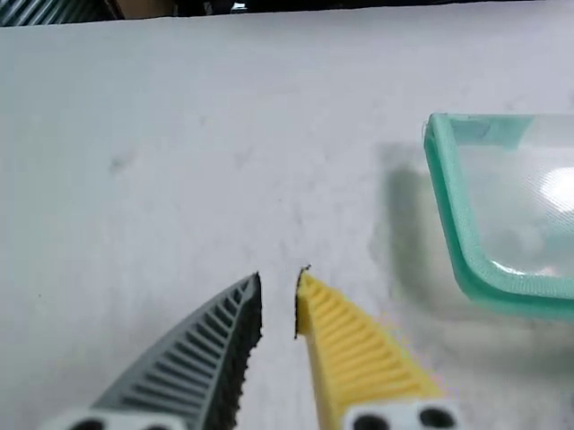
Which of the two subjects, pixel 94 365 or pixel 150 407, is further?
pixel 94 365

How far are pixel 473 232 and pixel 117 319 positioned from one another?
0.621 feet

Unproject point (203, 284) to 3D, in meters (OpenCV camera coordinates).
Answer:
(-0.049, 0.040, 0.233)

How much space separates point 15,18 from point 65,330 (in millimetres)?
723

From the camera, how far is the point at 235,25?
41.1 cm

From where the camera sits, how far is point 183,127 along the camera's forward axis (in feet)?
1.04

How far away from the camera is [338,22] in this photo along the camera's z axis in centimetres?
40.9

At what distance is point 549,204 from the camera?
0.859 feet

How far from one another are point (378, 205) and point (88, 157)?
8.38 inches

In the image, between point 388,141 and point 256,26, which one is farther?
point 256,26

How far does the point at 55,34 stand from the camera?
0.41 meters

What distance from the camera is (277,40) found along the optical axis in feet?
1.28

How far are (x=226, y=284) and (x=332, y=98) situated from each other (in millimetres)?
186

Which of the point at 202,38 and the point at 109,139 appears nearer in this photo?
the point at 109,139

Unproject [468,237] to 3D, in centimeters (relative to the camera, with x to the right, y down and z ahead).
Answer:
(8.5, 1.1, 19.0)

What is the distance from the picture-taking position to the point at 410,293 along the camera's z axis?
0.728 feet

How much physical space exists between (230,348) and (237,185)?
190 mm

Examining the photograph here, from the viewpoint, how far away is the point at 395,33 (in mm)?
394

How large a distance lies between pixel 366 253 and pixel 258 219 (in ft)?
0.23

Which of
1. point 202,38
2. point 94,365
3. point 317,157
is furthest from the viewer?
point 202,38

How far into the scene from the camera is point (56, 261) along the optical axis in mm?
244

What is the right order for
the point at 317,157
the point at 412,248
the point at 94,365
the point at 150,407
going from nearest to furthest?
the point at 150,407
the point at 94,365
the point at 412,248
the point at 317,157

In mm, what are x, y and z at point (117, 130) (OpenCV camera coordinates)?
(-133, -66, 318)
